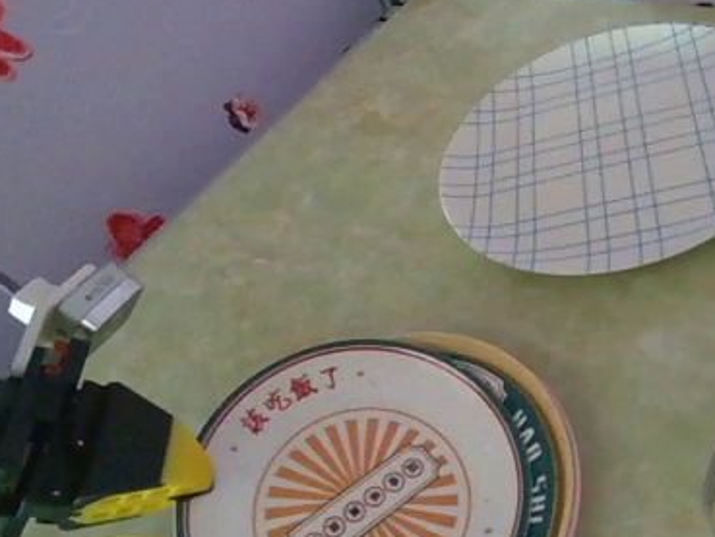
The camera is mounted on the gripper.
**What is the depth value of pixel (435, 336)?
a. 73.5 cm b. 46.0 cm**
b.

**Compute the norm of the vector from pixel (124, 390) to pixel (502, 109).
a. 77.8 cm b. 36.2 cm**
b.

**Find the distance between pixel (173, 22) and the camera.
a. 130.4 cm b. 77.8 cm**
b.

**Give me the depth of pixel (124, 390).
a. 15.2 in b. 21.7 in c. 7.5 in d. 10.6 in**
a.

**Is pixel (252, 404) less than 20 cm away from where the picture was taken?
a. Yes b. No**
b.

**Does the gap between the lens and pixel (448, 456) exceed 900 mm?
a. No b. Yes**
a.

